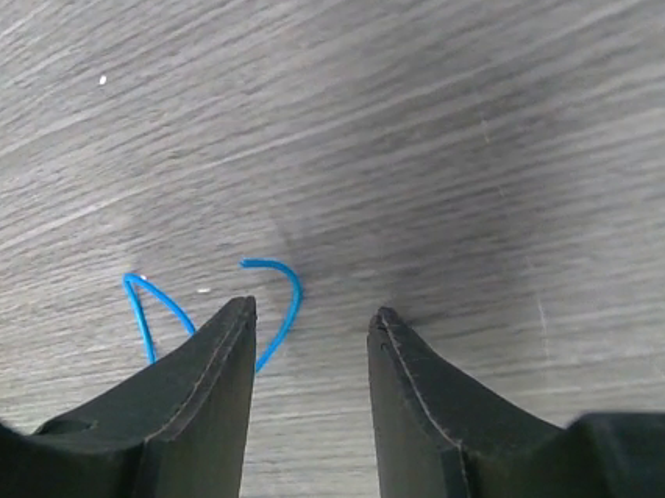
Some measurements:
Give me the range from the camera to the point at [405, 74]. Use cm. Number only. 13.1
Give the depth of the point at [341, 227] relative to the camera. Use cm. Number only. 14.9
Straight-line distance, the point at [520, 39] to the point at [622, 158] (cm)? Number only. 3.0
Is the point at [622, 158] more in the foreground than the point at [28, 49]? yes
